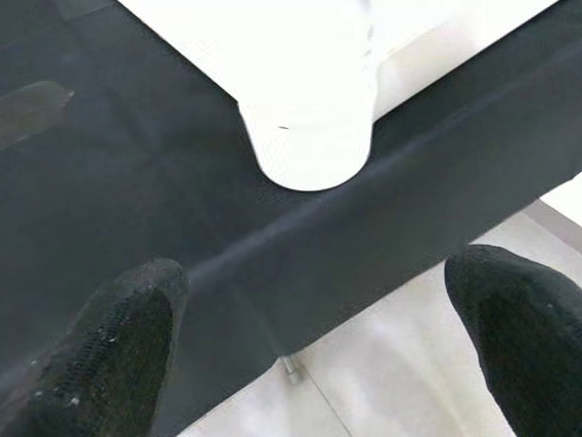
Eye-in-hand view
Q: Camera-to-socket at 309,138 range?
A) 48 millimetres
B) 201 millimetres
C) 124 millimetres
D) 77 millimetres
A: B
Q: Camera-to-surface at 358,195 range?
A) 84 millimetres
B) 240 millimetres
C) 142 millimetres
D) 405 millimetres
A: B
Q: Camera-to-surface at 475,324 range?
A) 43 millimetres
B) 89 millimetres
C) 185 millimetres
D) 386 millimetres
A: B
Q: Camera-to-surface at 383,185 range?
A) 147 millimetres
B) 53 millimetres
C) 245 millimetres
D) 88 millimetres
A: C
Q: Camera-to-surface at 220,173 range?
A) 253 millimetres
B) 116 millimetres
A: A
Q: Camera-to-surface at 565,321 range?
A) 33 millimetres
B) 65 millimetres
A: B
